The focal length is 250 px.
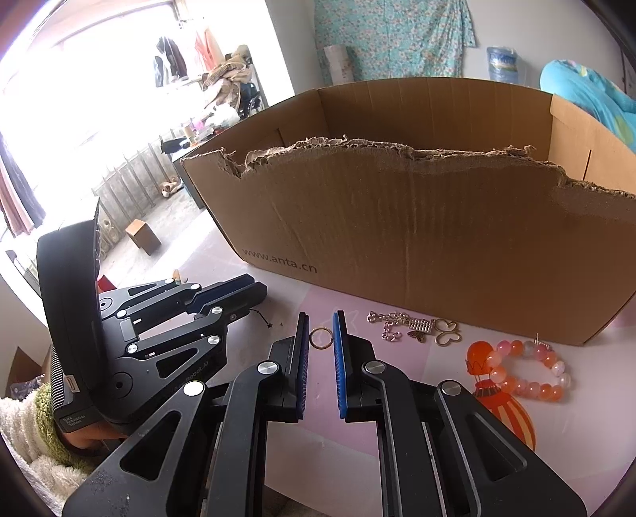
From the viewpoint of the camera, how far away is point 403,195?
91mm

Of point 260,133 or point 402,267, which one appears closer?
point 402,267

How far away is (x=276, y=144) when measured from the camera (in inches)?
9.23

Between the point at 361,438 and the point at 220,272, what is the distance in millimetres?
190

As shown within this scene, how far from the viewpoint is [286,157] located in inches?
4.02

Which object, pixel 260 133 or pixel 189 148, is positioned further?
pixel 189 148

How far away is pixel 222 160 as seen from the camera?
0.126 m

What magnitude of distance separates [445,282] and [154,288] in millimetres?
199

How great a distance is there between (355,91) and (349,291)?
0.230 metres

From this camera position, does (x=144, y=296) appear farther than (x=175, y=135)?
No

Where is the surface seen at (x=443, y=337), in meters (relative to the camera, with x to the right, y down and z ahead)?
(0.073, 0.045, 0.133)

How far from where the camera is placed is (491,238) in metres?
0.083

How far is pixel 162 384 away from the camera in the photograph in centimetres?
7.9

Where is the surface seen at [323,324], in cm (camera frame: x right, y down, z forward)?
(-0.1, 4.1, 16.2)

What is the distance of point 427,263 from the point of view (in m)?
0.114

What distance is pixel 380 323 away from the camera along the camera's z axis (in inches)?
6.00

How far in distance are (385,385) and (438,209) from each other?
2.65 inches

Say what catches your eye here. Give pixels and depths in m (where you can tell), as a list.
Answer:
- pink-and-orange bead bracelet [529,374]
- thin gold ring [320,338]
- box [437,239]: 0.099 m
